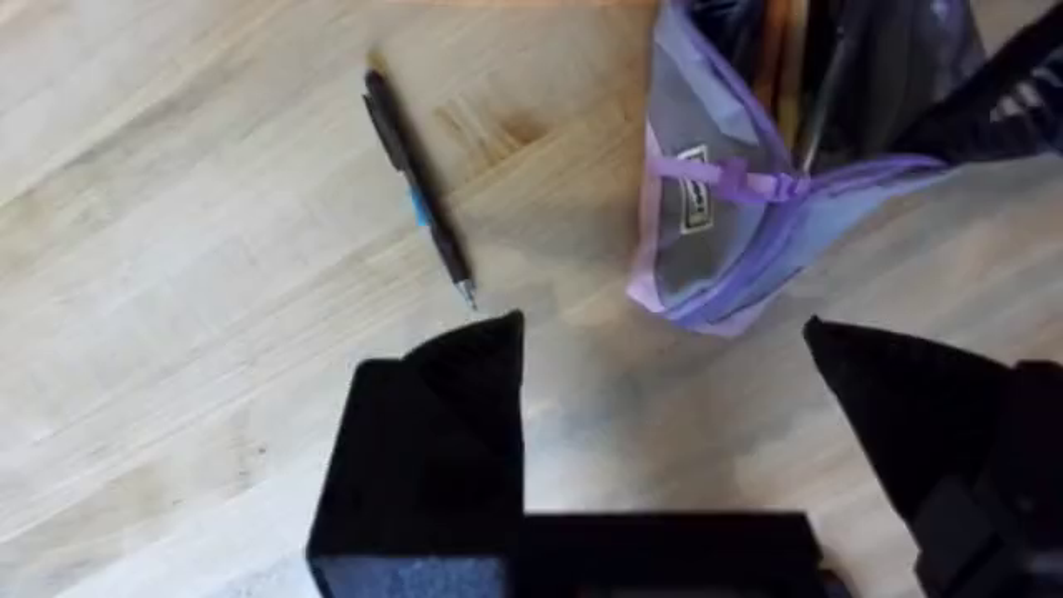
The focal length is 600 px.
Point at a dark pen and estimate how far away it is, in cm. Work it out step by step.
Position in the image: (382, 105)
Opposite edges: (368, 73), (470, 308)
Span in pixels = √((470 − 368)² + (308 − 73)²) = 256 px
True span ≈ 14.6 cm
Depth = focal length × true span / span in pixels = 600 × 14.6 / 256 = 34.2 cm
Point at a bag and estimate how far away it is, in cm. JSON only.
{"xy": [939, 110], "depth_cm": 24.2}
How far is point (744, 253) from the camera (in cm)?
26.3
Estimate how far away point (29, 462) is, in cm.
39.4
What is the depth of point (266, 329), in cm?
37.1
